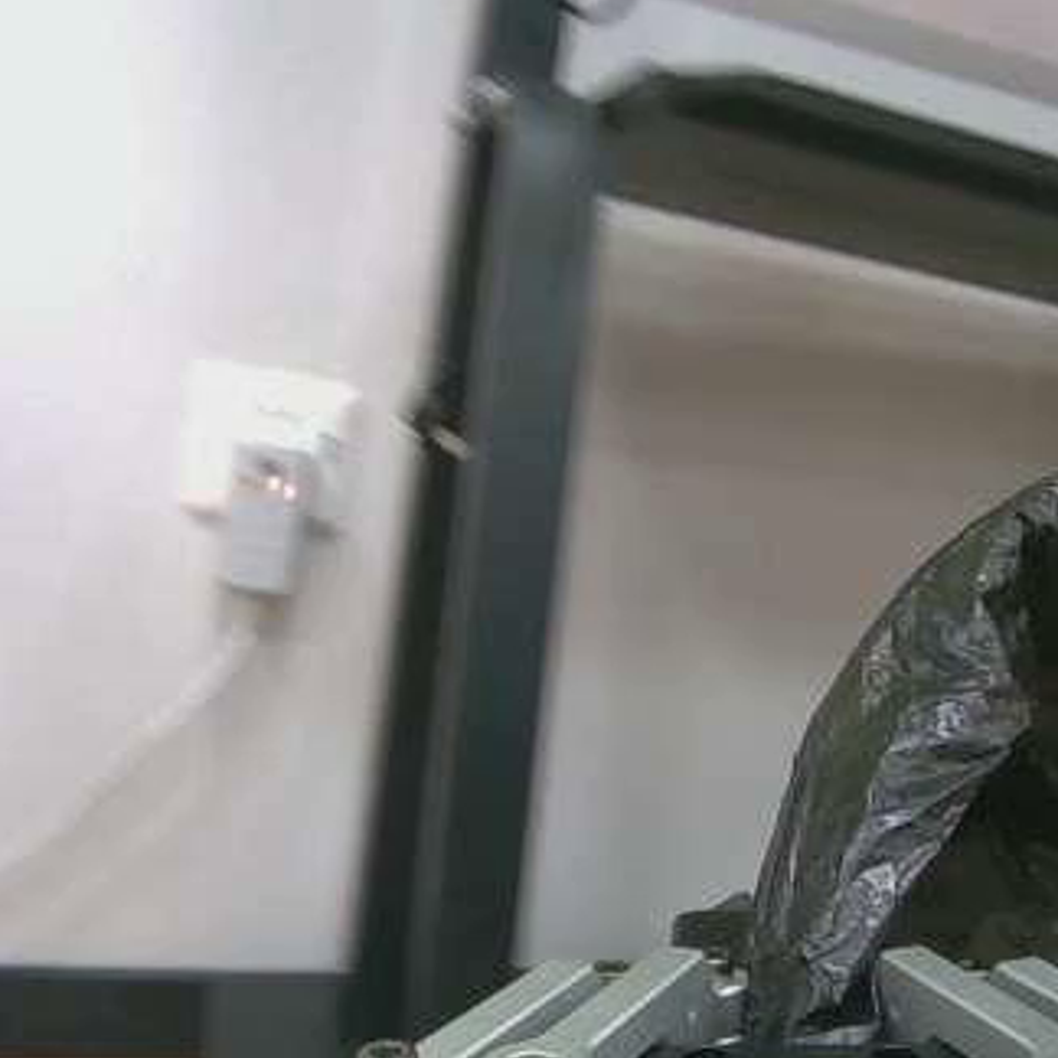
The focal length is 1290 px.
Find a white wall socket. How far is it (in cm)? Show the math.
Pixel: (240, 406)
Opposite edges: (186, 433), (351, 452)
Span in the image = √((351 − 186)² + (452 − 433)²) = 166 px
Real span ≈ 9.2 cm
Depth = focal length × real span ÷ span in the image = 1290 × 9.2 ÷ 166 = 71.5 cm
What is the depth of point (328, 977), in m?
0.766
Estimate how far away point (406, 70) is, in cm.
71.9
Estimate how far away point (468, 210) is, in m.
0.609
